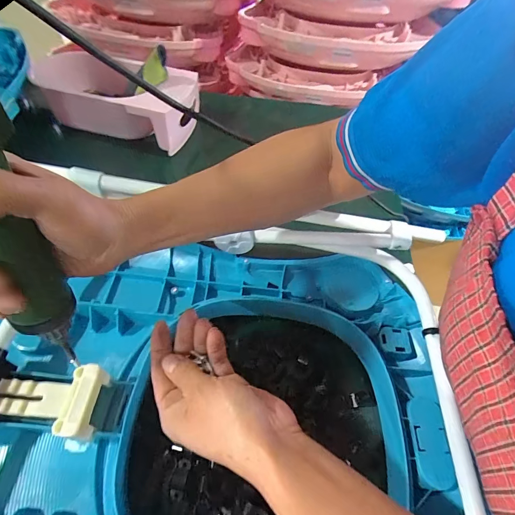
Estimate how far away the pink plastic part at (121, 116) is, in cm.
64.1
